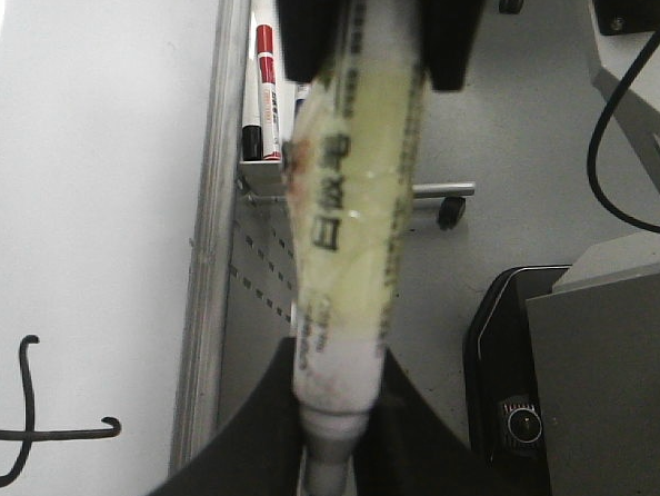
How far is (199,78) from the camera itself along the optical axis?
28.7cm

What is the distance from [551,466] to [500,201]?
0.54m

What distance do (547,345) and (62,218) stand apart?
2.359ft

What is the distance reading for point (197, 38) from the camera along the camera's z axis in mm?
291

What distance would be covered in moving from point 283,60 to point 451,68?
0.03 meters

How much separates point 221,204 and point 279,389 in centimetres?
19.6

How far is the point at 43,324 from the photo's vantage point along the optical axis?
0.21 m

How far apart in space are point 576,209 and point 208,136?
1.01m

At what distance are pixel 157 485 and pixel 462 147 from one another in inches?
42.16

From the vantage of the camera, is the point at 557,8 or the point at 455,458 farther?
the point at 557,8

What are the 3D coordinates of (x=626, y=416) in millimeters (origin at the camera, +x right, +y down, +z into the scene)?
(321, 182, 607)

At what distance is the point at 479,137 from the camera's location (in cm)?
119.0

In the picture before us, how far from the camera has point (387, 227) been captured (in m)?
0.08

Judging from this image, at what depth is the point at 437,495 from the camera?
0.07 metres

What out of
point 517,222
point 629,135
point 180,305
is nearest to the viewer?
point 180,305

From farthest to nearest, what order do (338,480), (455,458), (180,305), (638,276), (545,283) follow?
1. (545,283)
2. (638,276)
3. (180,305)
4. (338,480)
5. (455,458)

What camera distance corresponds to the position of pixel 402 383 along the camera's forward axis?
0.09 m

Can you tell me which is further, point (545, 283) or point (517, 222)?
point (517, 222)

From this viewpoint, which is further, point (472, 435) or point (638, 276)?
point (472, 435)

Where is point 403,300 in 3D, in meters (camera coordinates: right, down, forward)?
(0.149, 0.106, 1.105)

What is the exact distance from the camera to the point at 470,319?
1.08 meters

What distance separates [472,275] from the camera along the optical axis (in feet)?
3.63

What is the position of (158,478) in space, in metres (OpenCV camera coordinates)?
(-0.070, 0.094, 0.230)
